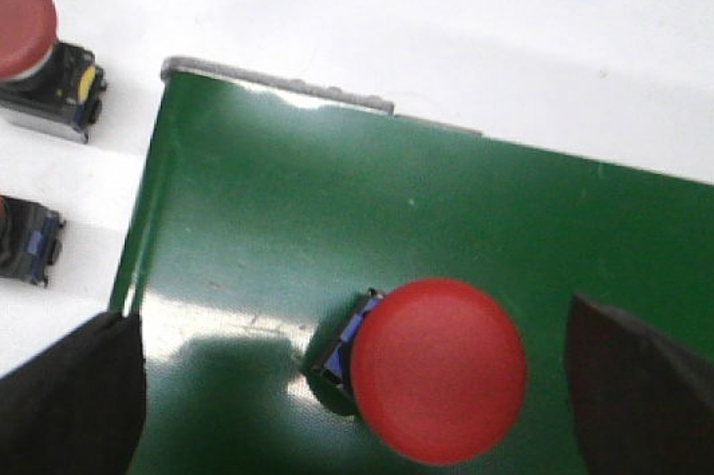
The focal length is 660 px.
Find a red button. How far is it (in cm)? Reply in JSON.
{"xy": [438, 363], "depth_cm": 14.5}
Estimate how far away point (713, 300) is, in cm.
22.8
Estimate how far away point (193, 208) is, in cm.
21.2
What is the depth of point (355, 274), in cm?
21.5
